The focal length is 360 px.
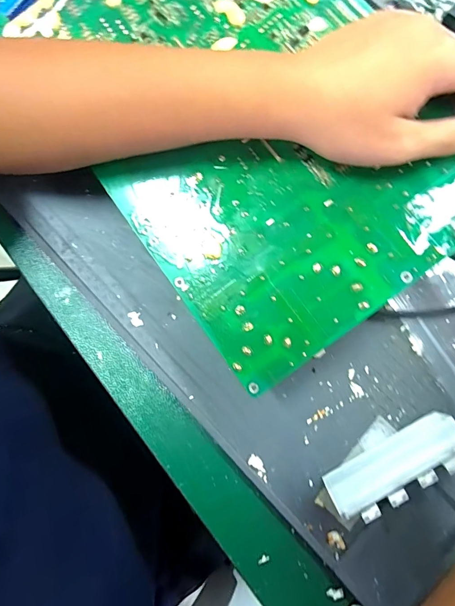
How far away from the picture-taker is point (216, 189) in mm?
233

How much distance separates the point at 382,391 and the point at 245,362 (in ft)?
0.349

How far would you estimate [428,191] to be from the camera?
0.208m

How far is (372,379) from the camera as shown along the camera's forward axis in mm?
266

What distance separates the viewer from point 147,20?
0.233 meters

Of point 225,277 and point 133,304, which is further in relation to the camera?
point 133,304

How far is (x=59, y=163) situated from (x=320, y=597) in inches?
12.88

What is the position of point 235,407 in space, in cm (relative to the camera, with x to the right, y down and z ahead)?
(0.6, 6.9, 26.7)

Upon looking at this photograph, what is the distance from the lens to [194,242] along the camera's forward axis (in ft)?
0.772

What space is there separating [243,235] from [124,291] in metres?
0.105

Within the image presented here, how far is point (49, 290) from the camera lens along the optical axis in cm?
28.2

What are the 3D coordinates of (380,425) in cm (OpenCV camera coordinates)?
(10.7, 8.1, 26.4)

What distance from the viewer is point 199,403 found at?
268mm

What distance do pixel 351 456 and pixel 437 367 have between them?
0.087 meters

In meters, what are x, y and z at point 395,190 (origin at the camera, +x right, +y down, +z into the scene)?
(0.105, -0.072, 0.212)

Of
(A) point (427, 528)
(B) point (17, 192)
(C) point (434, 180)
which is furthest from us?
(B) point (17, 192)

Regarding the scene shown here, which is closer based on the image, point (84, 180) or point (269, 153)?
point (269, 153)

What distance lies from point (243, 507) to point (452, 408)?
15.8 cm

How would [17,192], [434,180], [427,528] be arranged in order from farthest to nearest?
[17,192] → [427,528] → [434,180]

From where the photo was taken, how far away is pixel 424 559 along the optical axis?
25.7 cm

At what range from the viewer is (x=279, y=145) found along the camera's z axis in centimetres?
22.1

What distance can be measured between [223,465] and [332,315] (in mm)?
130

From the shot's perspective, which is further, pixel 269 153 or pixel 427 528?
pixel 427 528
